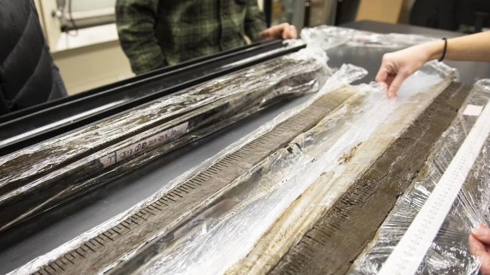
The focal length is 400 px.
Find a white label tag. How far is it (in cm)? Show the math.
Pixel: (143, 145)
Opposite edges: (101, 163), (187, 126)
Size in pixels = √((187 - 101)² + (163 - 126)²) = 94 px
True size ≈ 15.5 cm
Distance from the camera = focal length × true size / size in pixels = 400 × 15.5 / 94 = 66.0 cm
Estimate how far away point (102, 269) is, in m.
0.512
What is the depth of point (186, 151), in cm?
70.8
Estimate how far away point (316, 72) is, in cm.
91.0
